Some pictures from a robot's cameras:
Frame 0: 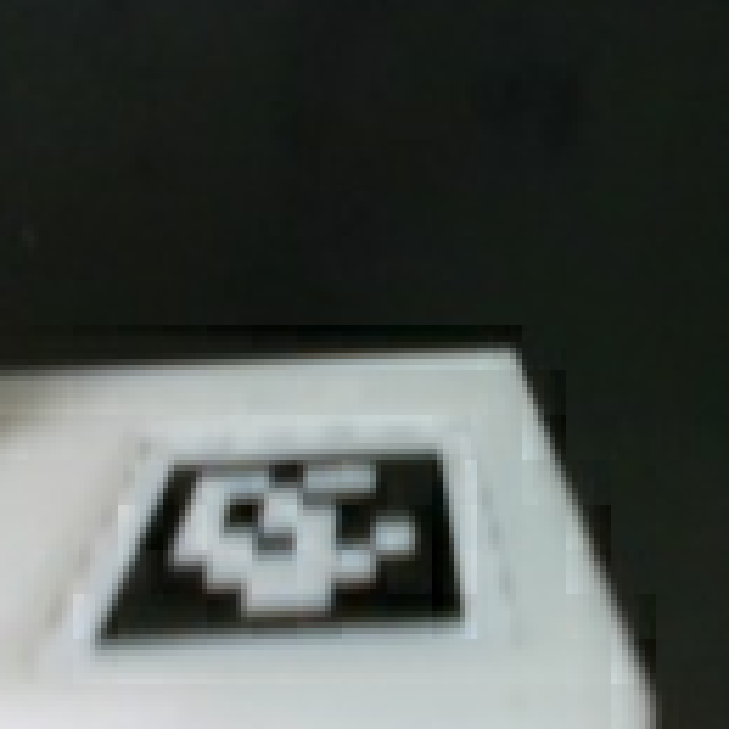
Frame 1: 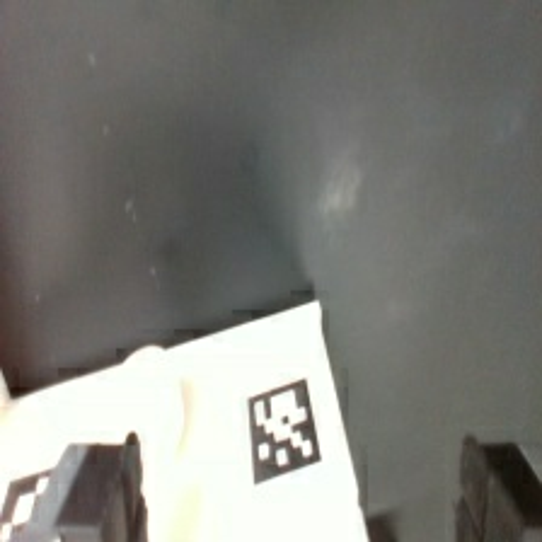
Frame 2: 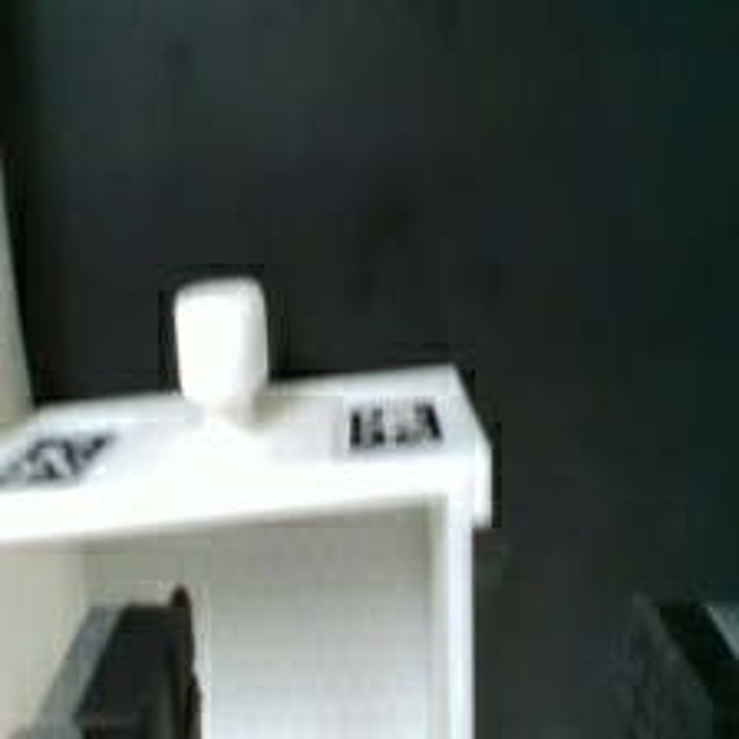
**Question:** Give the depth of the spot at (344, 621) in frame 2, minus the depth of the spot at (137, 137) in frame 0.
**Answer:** 0.8 in

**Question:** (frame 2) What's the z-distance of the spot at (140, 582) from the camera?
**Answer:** Around 5.4 in

